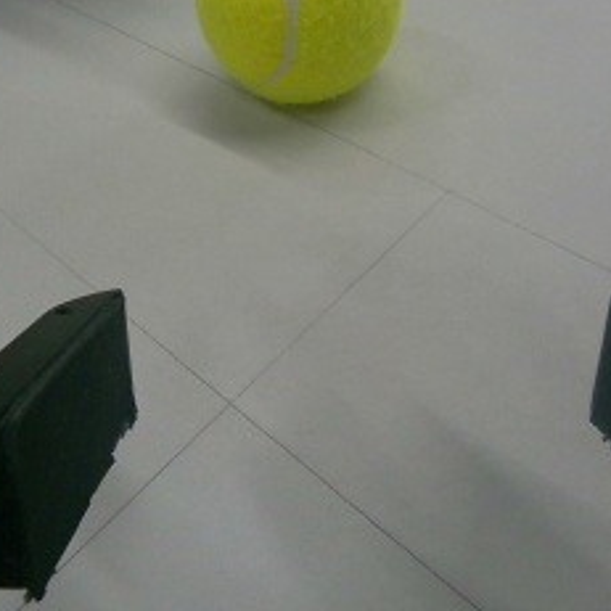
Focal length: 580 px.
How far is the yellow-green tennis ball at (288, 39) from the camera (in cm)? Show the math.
True span ≈ 5.6 cm
Edge pixels: (207, 39), (390, 39)
Apparent span = 390 - 207 = 183 px
Distance = focal length * true span / apparent span = 580 * 5.6 / 183 = 17.7 cm
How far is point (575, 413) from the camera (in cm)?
12.9
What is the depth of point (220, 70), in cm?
22.0
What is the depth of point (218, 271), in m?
0.16
